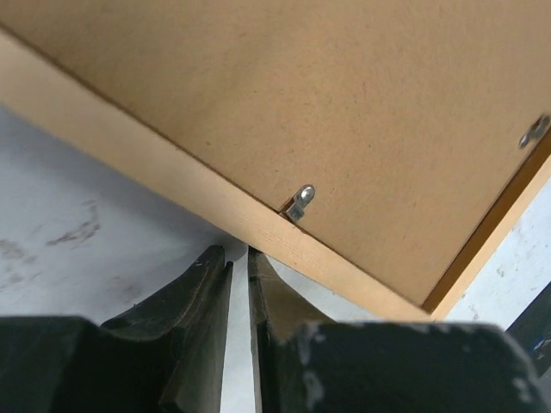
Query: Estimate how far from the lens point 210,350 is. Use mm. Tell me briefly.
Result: Maybe 102 millimeters.
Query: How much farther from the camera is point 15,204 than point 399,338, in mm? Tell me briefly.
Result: Approximately 74 millimeters.
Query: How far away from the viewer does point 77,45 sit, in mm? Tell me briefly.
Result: It's 100 millimeters away.
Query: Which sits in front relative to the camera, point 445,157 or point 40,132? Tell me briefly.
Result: It looks like point 40,132 is nearer.
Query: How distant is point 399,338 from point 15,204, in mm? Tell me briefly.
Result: Around 117 millimeters.
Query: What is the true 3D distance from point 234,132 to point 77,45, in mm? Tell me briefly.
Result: About 56 millimeters, straight-line.
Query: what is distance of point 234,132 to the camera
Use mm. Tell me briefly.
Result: Roughly 133 millimeters from the viewpoint.
